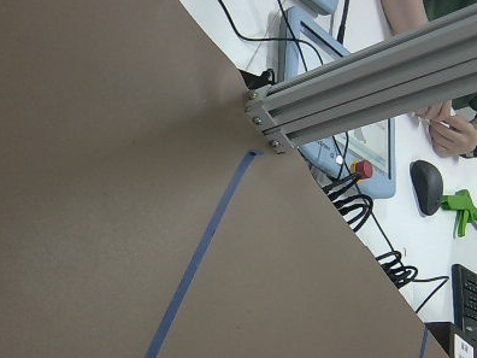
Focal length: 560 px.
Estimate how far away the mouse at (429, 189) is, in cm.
108.8
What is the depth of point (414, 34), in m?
0.45
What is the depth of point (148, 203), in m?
0.46
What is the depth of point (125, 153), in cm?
44.7
